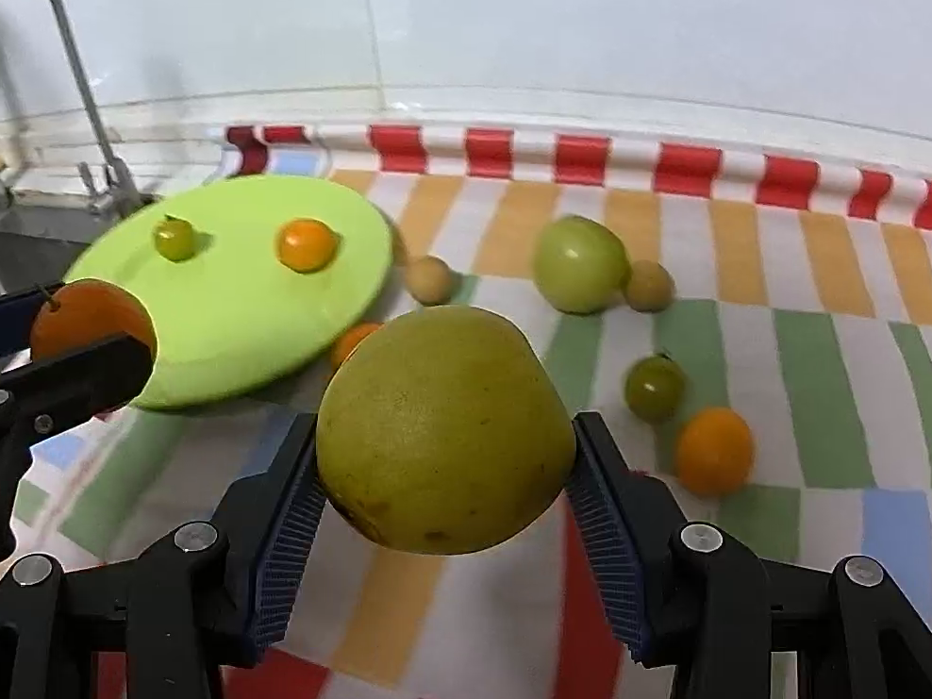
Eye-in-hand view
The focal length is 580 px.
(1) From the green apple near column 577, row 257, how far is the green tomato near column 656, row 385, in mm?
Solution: 76 mm.
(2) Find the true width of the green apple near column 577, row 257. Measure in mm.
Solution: 48 mm.
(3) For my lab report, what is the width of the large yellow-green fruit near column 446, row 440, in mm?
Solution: 46 mm.
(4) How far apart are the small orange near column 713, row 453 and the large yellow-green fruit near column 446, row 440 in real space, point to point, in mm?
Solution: 150 mm.
